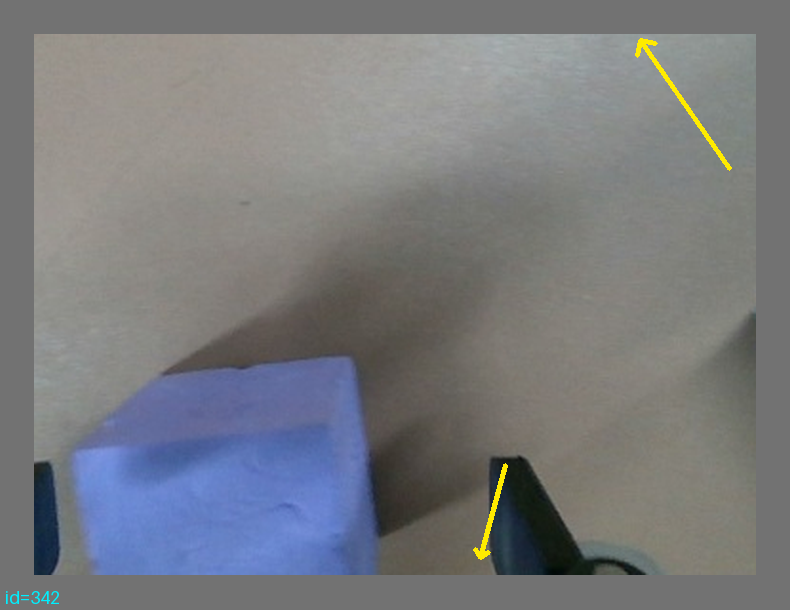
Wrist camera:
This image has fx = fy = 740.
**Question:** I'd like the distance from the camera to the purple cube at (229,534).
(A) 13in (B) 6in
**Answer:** (B) 6in

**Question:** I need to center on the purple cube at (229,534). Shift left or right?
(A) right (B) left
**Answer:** (B) left

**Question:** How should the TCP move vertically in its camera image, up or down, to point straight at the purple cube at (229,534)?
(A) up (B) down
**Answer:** (B) down

